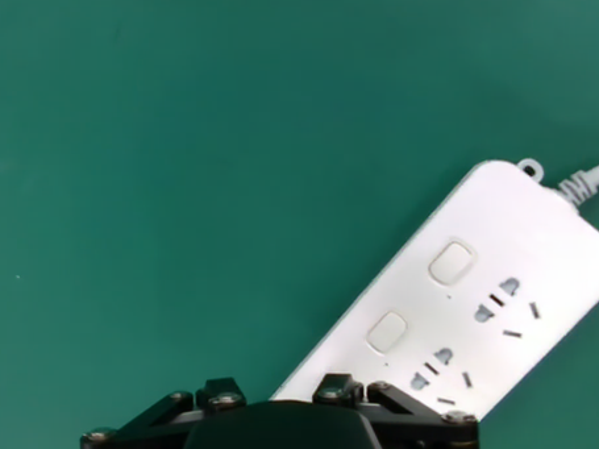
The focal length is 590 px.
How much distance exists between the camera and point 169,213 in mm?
318

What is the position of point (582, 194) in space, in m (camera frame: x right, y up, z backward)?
(0.123, 0.013, -0.262)

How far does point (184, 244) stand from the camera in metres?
0.318

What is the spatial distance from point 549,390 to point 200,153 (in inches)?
8.21

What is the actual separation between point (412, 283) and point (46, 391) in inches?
8.75

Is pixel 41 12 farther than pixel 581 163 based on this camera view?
Yes

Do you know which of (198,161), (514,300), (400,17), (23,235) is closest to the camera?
(514,300)

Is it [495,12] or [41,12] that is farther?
[41,12]

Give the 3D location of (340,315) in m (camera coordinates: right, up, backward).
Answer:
(0.021, -0.046, -0.304)

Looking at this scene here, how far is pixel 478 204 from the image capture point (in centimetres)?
25.9

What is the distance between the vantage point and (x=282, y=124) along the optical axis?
0.302 meters

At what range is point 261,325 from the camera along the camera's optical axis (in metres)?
0.312

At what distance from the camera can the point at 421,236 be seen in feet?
0.872

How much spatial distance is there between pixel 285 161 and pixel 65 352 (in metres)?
0.168

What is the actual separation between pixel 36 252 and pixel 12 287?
27 mm

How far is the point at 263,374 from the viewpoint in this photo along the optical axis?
31.4 centimetres

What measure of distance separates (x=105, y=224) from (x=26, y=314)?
7.4 cm

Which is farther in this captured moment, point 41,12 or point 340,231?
point 41,12

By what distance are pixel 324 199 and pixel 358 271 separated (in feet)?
0.133

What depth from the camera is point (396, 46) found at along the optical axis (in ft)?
0.945

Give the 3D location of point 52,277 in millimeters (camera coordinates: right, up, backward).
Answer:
(-141, -30, -335)

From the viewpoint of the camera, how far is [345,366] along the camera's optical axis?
27.8cm

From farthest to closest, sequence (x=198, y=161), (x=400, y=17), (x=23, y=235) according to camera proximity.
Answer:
(x=23, y=235), (x=198, y=161), (x=400, y=17)
